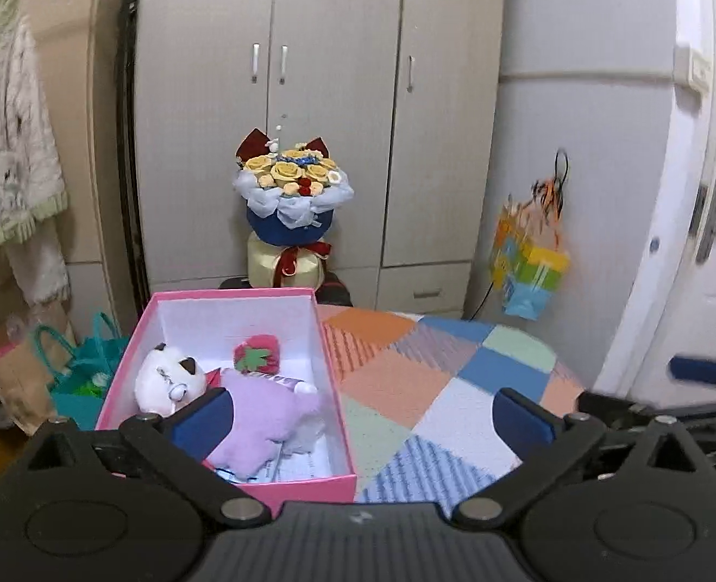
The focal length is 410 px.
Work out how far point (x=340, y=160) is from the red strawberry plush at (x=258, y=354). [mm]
The estimated distance from the red strawberry plush at (x=258, y=354) to point (x=340, y=160) is 745 mm.
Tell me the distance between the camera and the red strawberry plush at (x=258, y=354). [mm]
The range from the camera to the red strawberry plush at (x=258, y=354) is 481 mm.
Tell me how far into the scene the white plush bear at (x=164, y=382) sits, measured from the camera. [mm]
The distance between the camera and the white plush bear at (x=164, y=382) comes out to 353 mm.
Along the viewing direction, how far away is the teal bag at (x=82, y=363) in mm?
The distance between the camera and the teal bag at (x=82, y=363) comes out to 905 mm.
